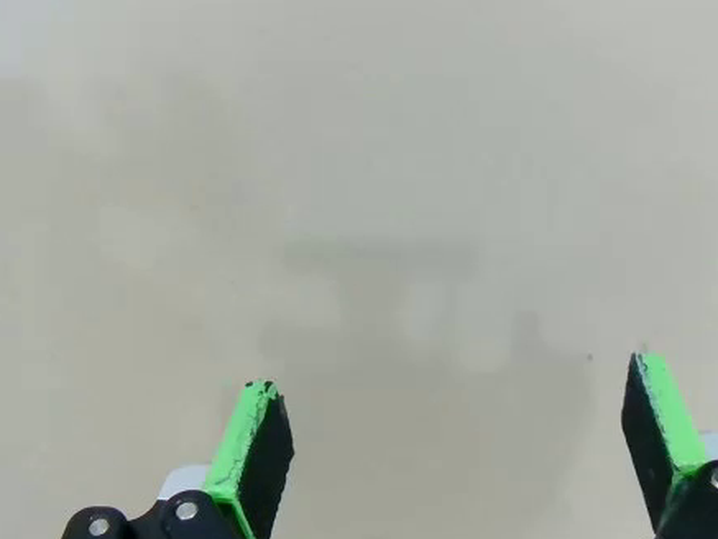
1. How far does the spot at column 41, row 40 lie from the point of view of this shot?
0.257 m.
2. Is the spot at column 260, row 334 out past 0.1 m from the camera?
Yes.
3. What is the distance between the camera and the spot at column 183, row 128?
0.256 m.
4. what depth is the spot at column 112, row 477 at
0.241 m.
